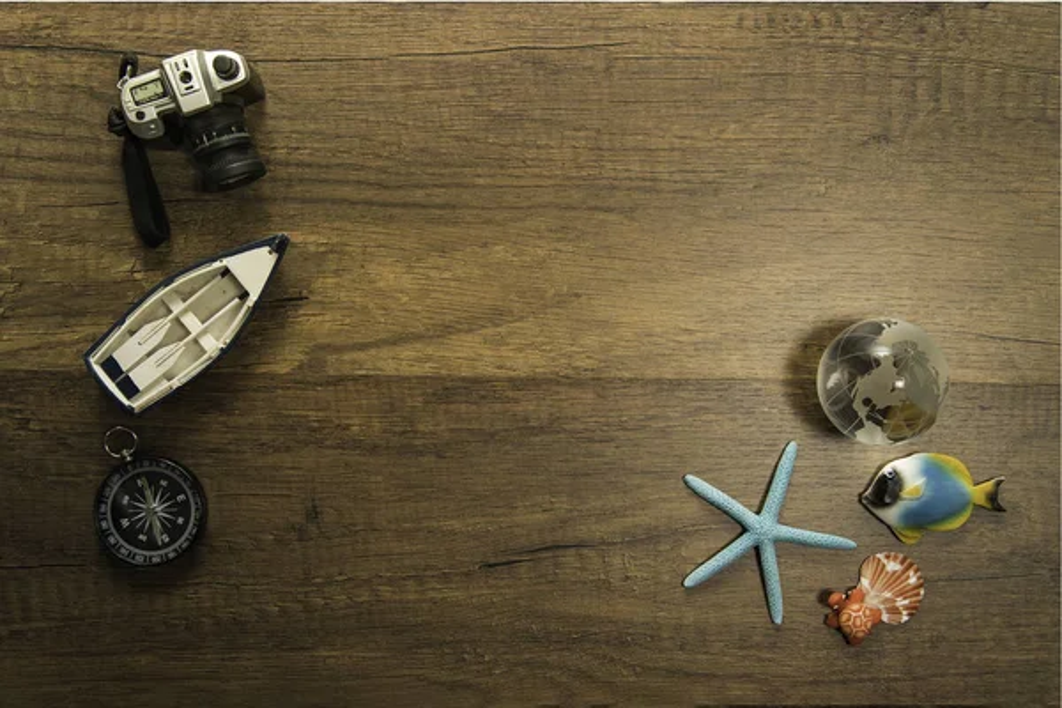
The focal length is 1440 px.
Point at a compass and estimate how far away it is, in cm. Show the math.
Position in the image: (147, 507)
Opposite edges: (117, 429), (169, 560)
Apparent size = √((169 − 117)² + (560 − 429)²) = 141 px
Physical size ≈ 5.7 cm
Depth = focal length × physical size / apparent size = 1440 × 5.7 / 141 = 58.2 cm
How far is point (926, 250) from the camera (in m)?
0.609
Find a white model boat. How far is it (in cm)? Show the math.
Position in the image: (183, 324)
Opposite edges: (105, 388), (287, 238)
Apparent size = √((287 − 105)² + (388 − 238)²) = 236 px
Physical size ≈ 9.3 cm
Depth = focal length × physical size / apparent size = 1440 × 9.3 / 236 = 56.7 cm
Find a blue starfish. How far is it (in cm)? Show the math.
Position in the image: (760, 533)
Opposite edges: (770, 618), (786, 445)
Apparent size = √((786 − 770)² + (618 − 445)²) = 174 px
Physical size ≈ 7.2 cm
Depth = focal length × physical size / apparent size = 1440 × 7.2 / 174 = 59.6 cm
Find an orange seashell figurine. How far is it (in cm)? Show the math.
Position in the image: (877, 597)
Opposite edges: (836, 629), (917, 567)
Apparent size = √((917 − 836)² + (629 − 567)²) = 102 px
Physical size ≈ 4.3 cm
Depth = focal length × physical size / apparent size = 1440 × 4.3 / 102 = 60.7 cm
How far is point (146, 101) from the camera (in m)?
0.555
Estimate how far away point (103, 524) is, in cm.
58.3
